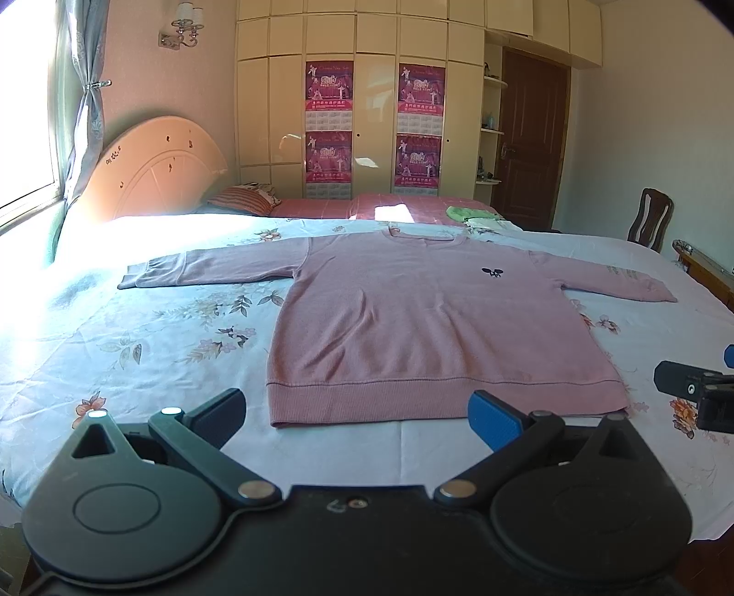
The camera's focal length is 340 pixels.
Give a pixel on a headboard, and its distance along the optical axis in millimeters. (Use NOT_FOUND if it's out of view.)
156,170, 1375 mm
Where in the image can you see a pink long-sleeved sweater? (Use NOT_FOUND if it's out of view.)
431,317
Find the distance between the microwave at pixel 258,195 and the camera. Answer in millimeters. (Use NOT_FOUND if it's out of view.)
NOT_FOUND
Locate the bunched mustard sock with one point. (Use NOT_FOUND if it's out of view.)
NOT_FOUND
